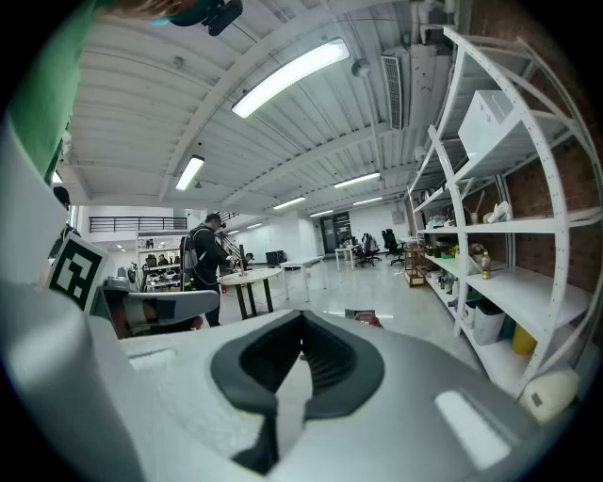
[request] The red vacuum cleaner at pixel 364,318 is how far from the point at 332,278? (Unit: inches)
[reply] 121.8 inches
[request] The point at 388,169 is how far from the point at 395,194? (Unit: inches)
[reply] 77.4 inches
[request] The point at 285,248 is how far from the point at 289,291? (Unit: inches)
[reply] 89.7 inches
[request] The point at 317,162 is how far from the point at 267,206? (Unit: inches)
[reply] 115.1 inches
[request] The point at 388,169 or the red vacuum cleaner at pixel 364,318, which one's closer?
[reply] the red vacuum cleaner at pixel 364,318
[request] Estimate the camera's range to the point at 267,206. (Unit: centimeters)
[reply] 536.5 centimeters
